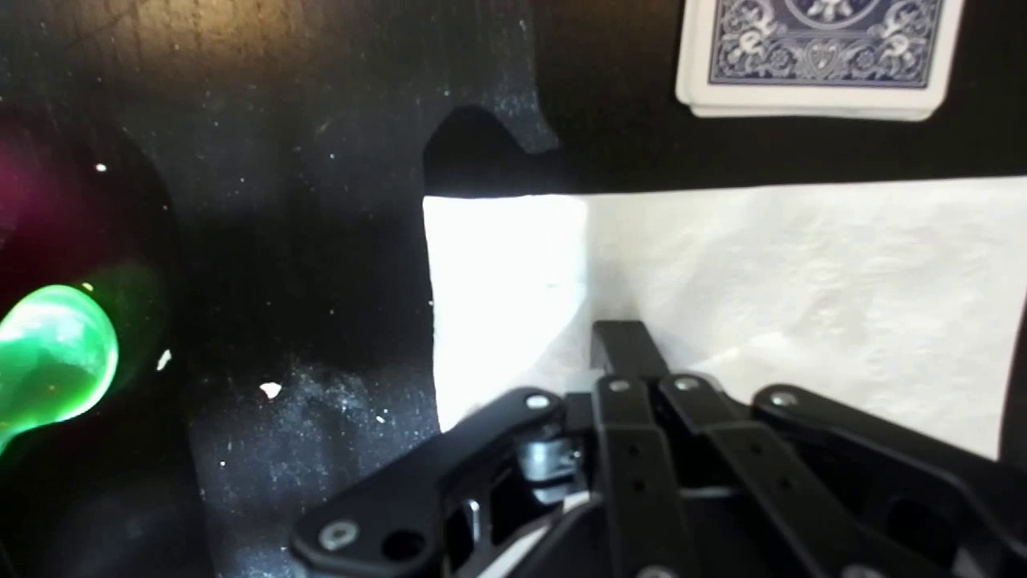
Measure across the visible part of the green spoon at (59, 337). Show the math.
Physical size ≈ 4.1 cm
Edges: (59, 285), (59, 421)
Size in pixels = 421 − 285 = 136 px
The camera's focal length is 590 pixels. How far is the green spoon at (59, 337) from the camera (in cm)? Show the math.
Distance from the camera = focal length × physical size ÷ size in pixels = 590 × 4.1 ÷ 136 = 17.8 cm
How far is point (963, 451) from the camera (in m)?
0.105
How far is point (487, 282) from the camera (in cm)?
16.9
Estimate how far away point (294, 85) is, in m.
0.157
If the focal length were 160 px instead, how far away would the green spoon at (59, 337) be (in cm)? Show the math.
Distance from the camera = focal length × physical size ÷ size in pixels = 160 × 4.1 ÷ 136 = 4.8 cm
